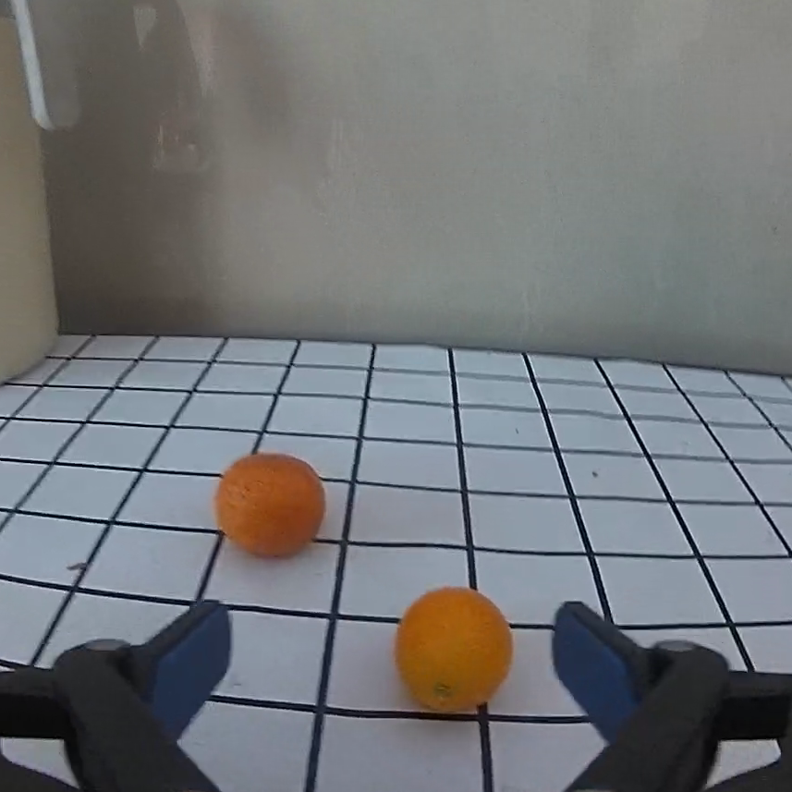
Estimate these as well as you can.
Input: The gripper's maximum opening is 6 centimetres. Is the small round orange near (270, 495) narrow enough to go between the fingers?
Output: yes
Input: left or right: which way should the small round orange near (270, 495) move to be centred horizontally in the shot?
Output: right
